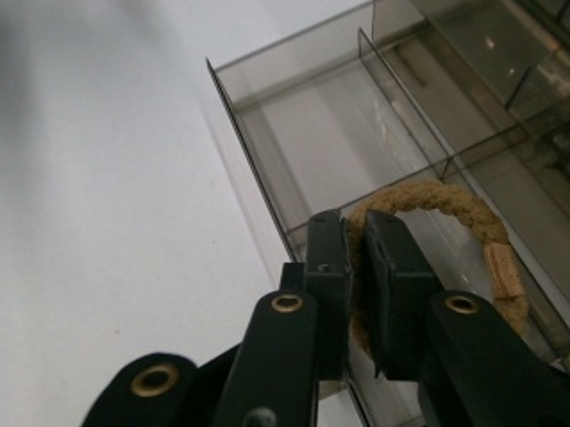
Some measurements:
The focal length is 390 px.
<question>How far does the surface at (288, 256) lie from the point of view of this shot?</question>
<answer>152mm from the camera.</answer>
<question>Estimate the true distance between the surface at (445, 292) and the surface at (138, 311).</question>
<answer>The distance is about 124mm.</answer>
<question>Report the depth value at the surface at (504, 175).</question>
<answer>Somewhere near 147mm.</answer>
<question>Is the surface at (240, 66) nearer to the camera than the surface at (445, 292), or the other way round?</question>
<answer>The surface at (445, 292), it seems.</answer>
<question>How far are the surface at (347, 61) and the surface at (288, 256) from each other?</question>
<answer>I get 101mm.</answer>
